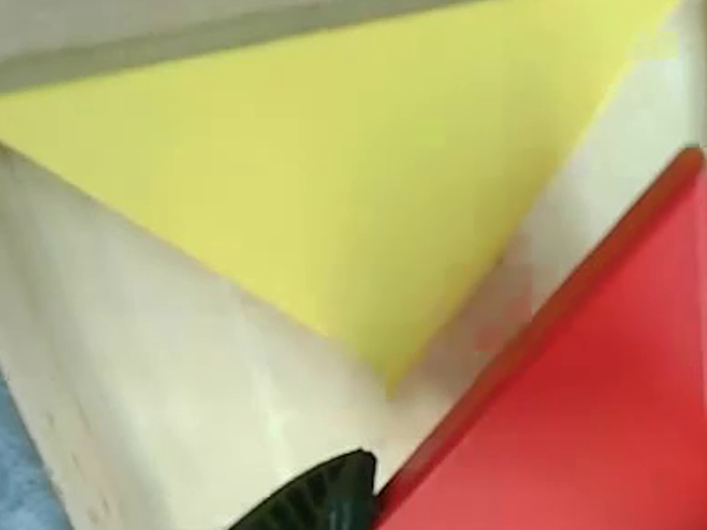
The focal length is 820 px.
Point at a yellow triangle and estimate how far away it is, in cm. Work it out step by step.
Pixel: (348, 168)
Opposite edges: (327, 31), (396, 378)
Size in the image = √((396 − 327)² + (378 − 31)²) = 354 px
Actual size ≈ 4.7 cm
Depth = focal length × actual size ÷ size in the image = 820 × 4.7 ÷ 354 = 10.9 cm
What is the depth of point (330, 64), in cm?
10.0
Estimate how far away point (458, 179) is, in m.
0.105
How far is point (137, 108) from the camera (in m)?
0.102
